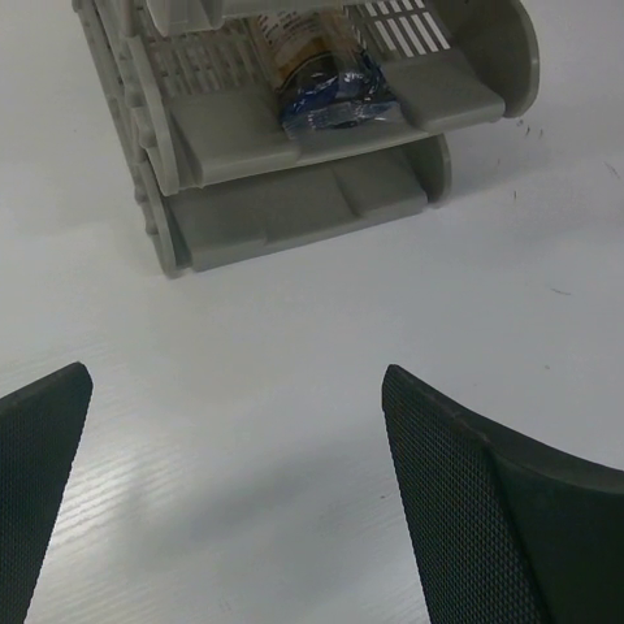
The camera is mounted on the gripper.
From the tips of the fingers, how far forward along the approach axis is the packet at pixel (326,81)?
19.6 centimeters in the pointing direction.
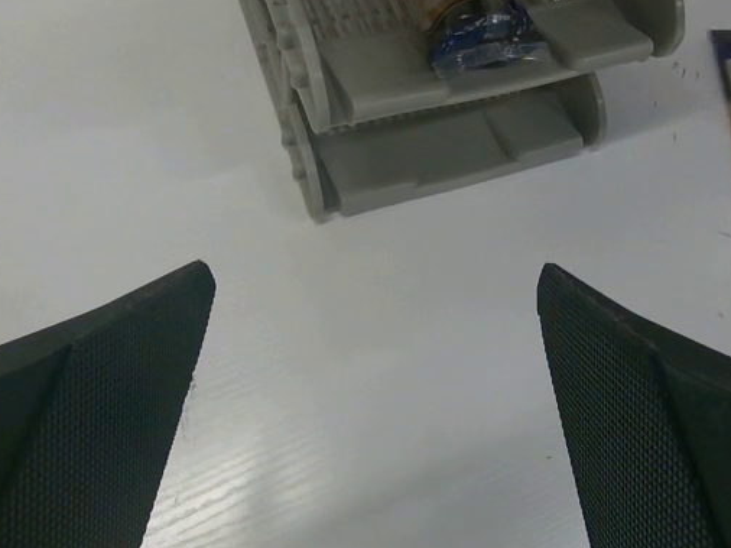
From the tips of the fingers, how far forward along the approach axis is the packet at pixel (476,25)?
20.0 centimeters in the pointing direction.
